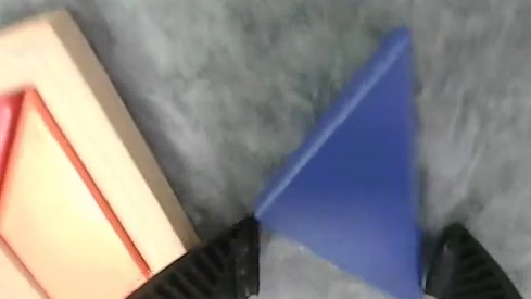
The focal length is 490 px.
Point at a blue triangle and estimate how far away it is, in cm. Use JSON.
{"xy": [341, 197], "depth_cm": 11.5}
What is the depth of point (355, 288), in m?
0.132
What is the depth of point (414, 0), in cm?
9.6
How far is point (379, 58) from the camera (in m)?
0.099
